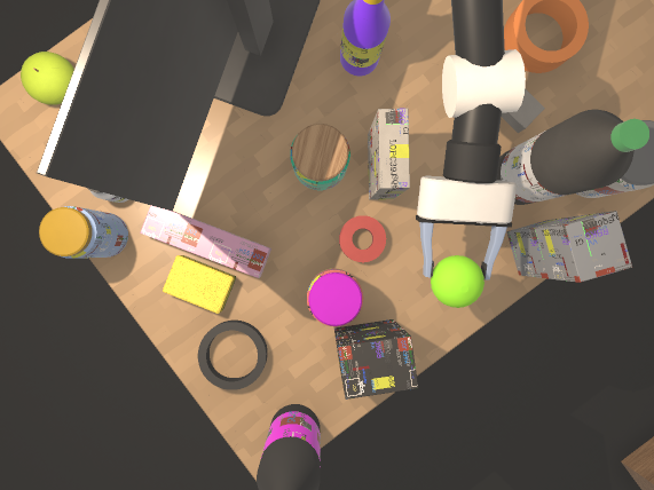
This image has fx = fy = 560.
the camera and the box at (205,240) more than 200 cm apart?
nope
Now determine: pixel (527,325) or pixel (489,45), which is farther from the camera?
pixel (527,325)
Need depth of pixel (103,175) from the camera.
51.6 cm
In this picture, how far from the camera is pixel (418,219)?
72.1 cm
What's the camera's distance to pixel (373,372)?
68.7 cm
